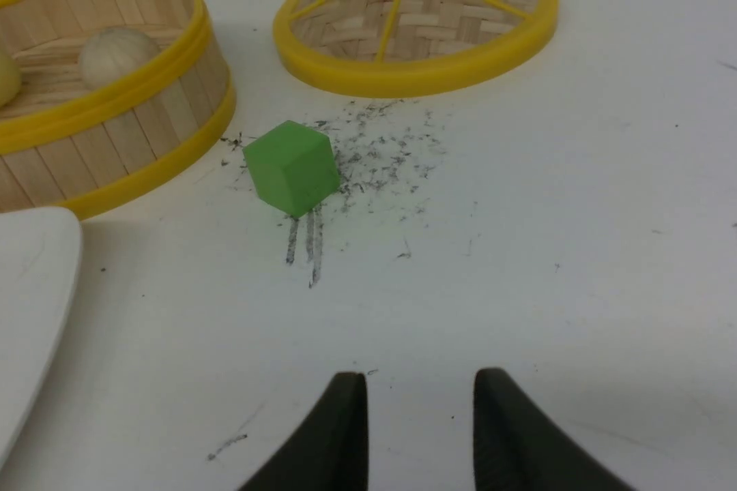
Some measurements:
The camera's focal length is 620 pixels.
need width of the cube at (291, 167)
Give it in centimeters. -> Approximately 4.9 centimeters
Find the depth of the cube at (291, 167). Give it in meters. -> Approximately 0.314 meters
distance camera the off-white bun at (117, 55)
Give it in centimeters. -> Approximately 37.2 centimeters
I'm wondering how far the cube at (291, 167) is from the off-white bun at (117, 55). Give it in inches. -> Approximately 5.8 inches
